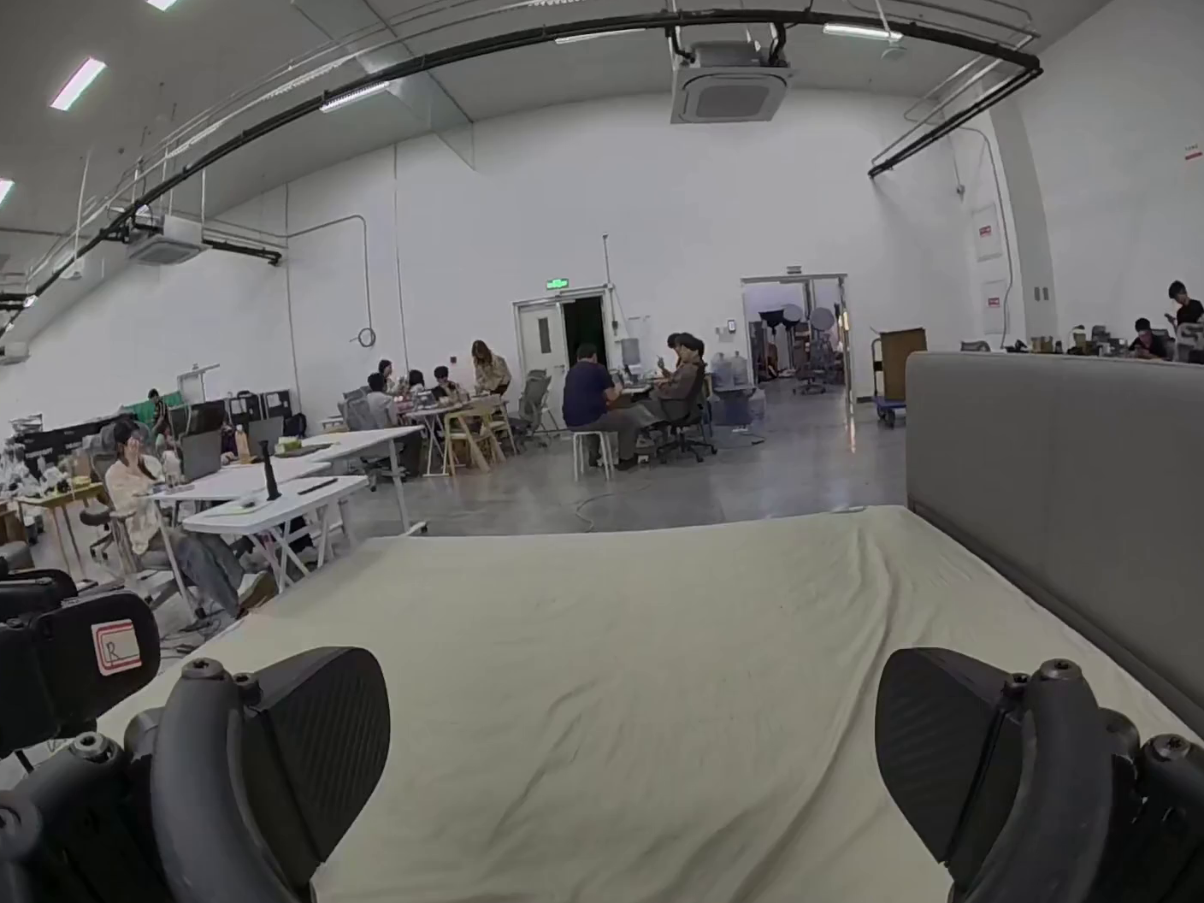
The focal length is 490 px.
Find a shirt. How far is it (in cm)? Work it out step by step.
Position in the image: (587, 384)
Edges: (576, 428), (595, 362)
Apparent size = sqrt((595 - 576)**2 + (428 - 362)**2) = 69 px
True size ~ 60.4 cm
Distance = focal length * true size / apparent size = 490 * 60.4 / 69 = 428.9 cm
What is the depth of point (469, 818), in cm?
49.0
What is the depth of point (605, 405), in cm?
426.0
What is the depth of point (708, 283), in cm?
702.6
